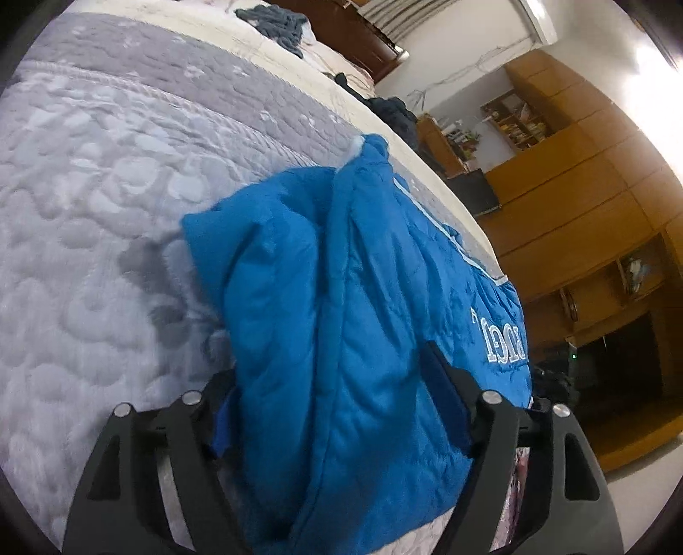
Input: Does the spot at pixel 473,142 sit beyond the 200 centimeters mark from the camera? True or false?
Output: True.
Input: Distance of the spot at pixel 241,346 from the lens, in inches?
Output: 3.4 inches.
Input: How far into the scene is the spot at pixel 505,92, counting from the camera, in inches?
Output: 82.0 inches.
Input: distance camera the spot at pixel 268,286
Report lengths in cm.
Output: 9.1 centimeters.
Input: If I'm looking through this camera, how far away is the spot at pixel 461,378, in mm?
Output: 88 millimeters.
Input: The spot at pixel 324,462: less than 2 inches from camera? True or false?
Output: False.
